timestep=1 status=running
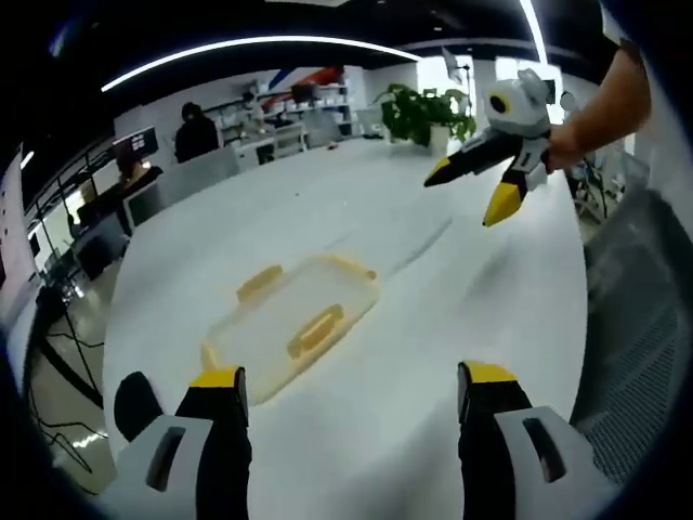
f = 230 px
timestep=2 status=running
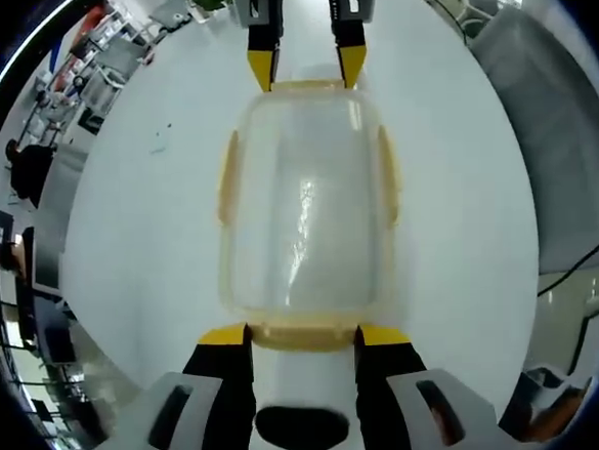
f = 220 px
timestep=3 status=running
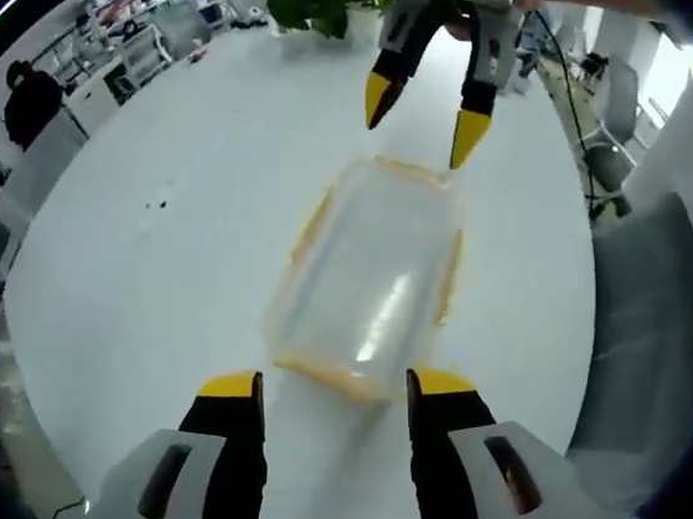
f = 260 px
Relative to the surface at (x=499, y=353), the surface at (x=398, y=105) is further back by 15.6 cm.
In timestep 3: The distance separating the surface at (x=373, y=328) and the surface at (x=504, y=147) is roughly 33.9 cm.
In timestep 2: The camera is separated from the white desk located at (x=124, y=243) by 29.7 cm.
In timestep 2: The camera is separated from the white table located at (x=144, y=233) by 28.4 cm.
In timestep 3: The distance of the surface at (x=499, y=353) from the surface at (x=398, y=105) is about 37.4 cm.
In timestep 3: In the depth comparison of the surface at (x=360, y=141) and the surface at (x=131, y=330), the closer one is the surface at (x=131, y=330).
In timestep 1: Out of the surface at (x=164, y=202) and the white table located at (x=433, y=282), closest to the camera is the white table located at (x=433, y=282).
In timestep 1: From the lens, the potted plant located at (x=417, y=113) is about 66.1 cm away.
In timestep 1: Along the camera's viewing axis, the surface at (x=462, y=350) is 17.1 cm out.
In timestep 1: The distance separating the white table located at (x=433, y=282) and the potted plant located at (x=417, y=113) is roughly 69.1 cm.
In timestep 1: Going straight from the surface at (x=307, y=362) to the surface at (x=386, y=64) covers 686.9 cm.
